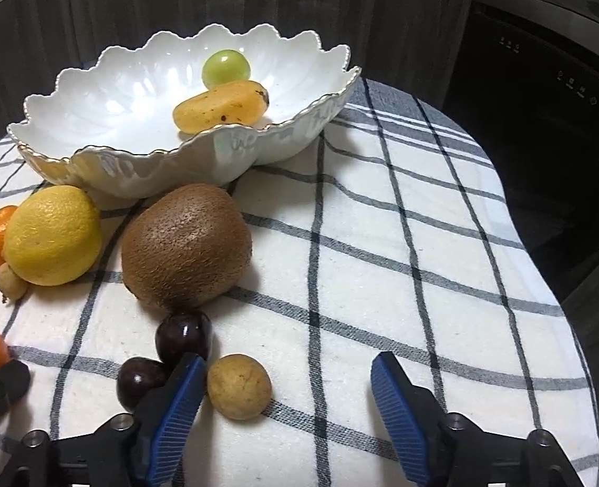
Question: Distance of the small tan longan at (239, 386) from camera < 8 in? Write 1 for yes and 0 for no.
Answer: 1

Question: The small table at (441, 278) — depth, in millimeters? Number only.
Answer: 176

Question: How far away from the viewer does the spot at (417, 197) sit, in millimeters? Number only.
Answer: 225

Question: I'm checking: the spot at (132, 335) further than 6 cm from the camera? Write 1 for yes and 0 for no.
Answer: 1

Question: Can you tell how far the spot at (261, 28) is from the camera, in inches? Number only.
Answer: 12.0

